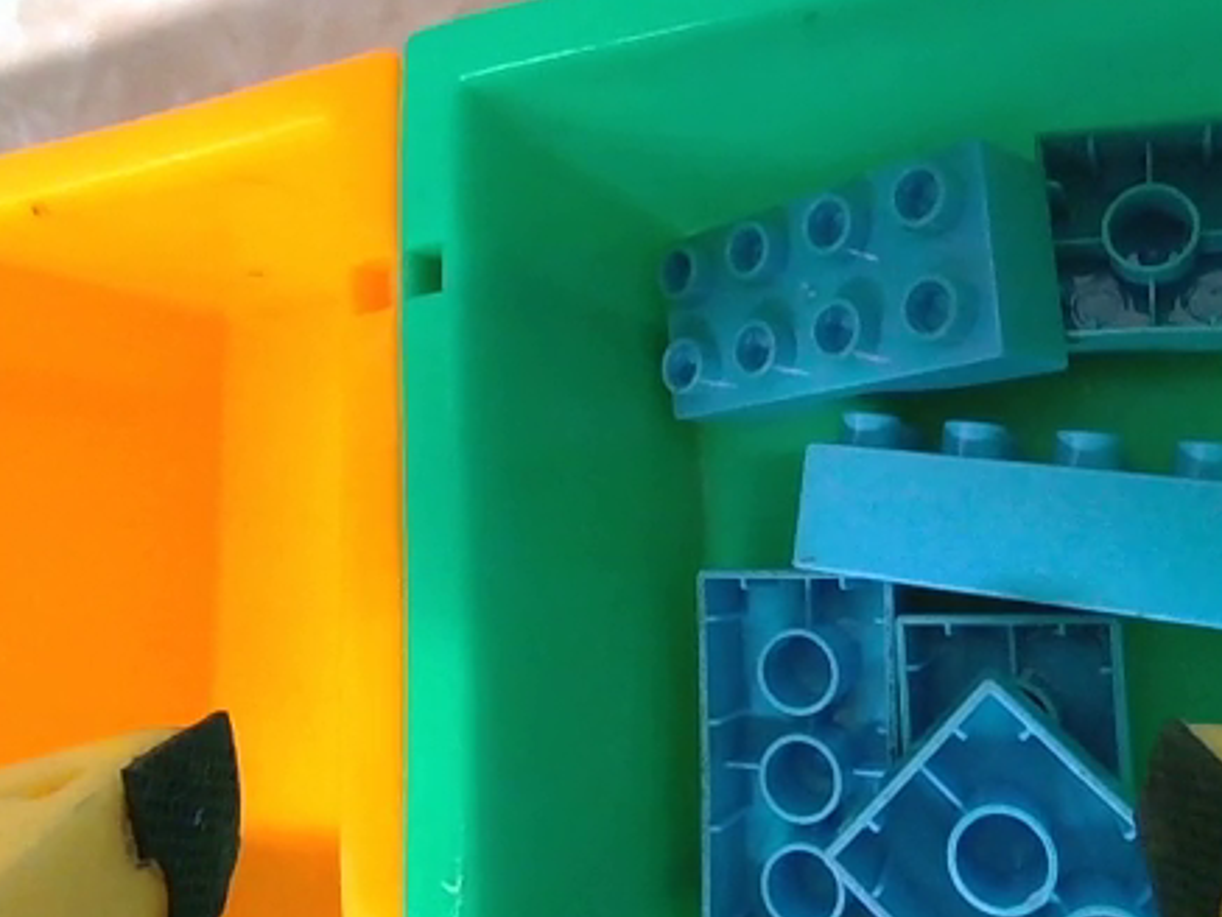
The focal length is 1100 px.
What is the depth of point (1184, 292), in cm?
16.6
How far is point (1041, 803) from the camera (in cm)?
13.8
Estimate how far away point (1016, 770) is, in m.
0.140
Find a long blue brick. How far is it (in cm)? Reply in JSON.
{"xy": [1083, 535], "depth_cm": 14.9}
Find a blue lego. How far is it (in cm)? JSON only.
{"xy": [904, 278], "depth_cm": 16.3}
